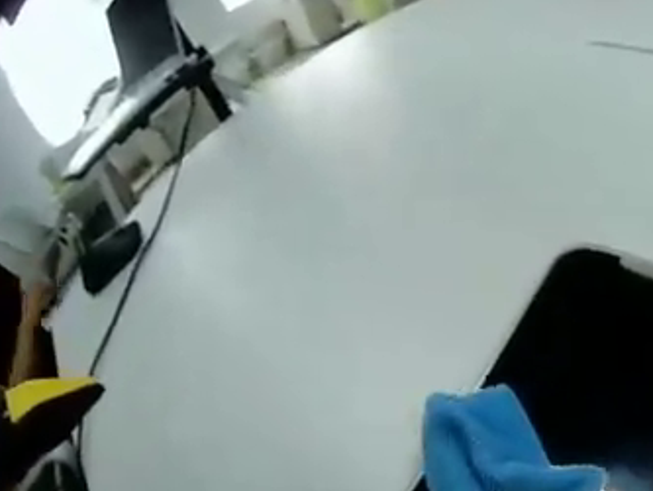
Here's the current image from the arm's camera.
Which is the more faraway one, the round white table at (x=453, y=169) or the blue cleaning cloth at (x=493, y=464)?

round white table

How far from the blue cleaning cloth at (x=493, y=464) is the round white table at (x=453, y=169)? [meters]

0.197

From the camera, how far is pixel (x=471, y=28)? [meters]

0.475

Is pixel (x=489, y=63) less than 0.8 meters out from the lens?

yes

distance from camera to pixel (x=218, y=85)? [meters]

0.864

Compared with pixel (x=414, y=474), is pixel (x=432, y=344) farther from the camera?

yes

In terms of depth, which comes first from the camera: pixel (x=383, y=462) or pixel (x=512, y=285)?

pixel (x=383, y=462)

